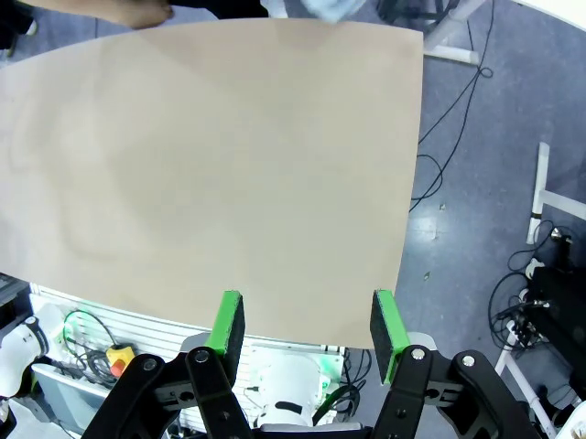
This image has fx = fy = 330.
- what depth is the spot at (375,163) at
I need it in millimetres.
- 536 mm or so.
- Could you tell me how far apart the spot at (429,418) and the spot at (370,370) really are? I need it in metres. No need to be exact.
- 0.57 m
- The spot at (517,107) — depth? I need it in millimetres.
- Close to 1256 mm.
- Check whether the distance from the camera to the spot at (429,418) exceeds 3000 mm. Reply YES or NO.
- NO
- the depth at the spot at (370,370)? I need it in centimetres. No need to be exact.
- 168 cm from the camera.
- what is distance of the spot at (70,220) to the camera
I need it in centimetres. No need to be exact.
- 63 cm.
